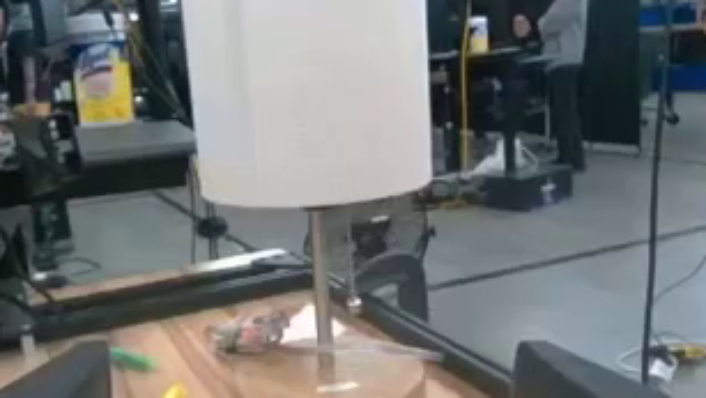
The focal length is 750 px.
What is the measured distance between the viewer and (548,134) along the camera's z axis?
5367mm

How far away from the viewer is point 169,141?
3.700 ft

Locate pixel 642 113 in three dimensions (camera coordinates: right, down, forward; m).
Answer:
(1.720, -0.503, 4.828)

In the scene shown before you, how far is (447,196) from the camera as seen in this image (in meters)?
5.378

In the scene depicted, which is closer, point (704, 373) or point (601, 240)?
point (704, 373)

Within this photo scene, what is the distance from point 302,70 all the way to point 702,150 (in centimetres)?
582.4

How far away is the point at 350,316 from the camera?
2.421 feet

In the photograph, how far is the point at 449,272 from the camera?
3.829 meters

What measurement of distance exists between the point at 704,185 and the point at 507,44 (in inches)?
60.38

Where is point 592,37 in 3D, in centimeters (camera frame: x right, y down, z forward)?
(147.4, -100.4, 501.9)

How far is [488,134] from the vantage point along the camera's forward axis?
549.4cm

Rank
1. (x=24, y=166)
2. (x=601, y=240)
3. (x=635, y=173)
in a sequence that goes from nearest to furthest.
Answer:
(x=24, y=166) < (x=601, y=240) < (x=635, y=173)

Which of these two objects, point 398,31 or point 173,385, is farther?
point 173,385

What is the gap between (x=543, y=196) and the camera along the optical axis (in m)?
5.103

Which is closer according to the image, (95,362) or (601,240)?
(95,362)

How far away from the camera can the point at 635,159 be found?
19.412 feet

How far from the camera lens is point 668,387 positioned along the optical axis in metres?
2.516

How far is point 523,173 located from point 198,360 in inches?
185.02

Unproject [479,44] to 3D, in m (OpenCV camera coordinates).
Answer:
(0.835, -1.046, 5.349)

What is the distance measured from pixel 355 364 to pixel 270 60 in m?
0.243

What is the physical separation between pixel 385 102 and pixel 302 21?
0.066 meters

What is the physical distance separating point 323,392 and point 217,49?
0.240 metres

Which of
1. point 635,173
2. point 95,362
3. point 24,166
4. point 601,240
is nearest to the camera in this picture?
point 95,362
